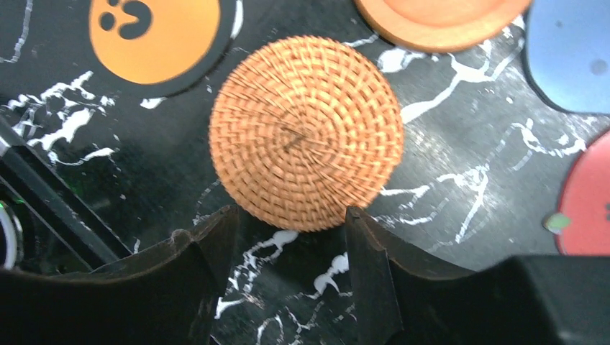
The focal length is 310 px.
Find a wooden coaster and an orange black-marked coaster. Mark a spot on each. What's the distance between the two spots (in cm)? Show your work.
Wooden coaster: at (308, 134), depth ~ 15.8 cm
Orange black-marked coaster: at (157, 39), depth ~ 16.6 cm
Gap in the image plane ~ 9.6 cm
Depth gap = 16.6 - 15.8 = 0.8 cm
Total distance = sqrt(gap in the image plane**2 + depth gap**2) = sqrt(9.6**2 + 0.8**2) = 9.6 cm
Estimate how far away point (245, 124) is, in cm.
16.2
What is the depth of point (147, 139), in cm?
17.6
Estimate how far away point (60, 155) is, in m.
0.18
